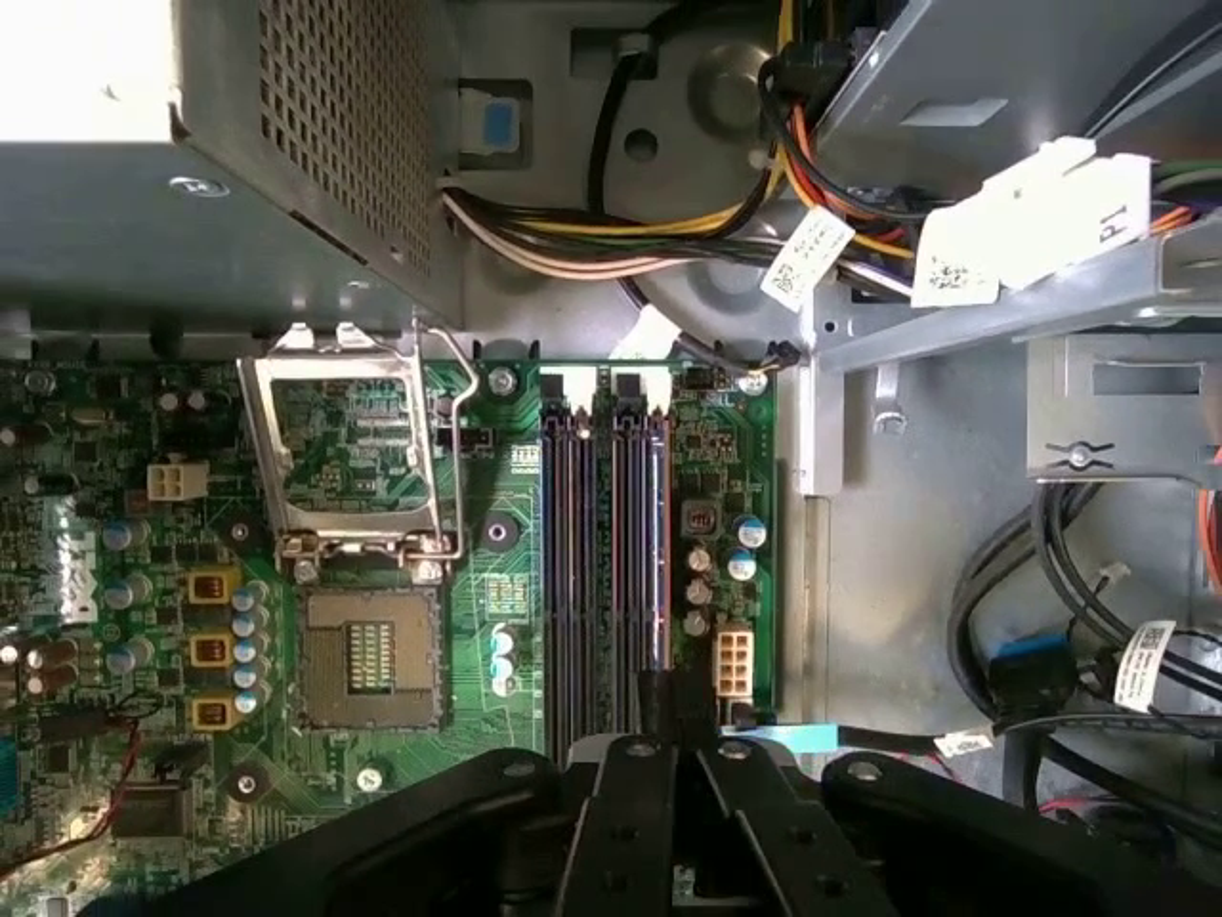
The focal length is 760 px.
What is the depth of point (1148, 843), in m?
0.214
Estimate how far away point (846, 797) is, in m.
0.103
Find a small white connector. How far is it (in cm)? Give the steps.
Location: (734, 665)
Edges: (733, 625), (733, 702)
Span in the image = 702 - 625 = 77 px
Actual span ~ 2.2 cm
Distance = focal length * actual span / span in the image = 760 * 2.2 / 77 = 21.7 cm
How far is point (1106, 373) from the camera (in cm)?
17.6
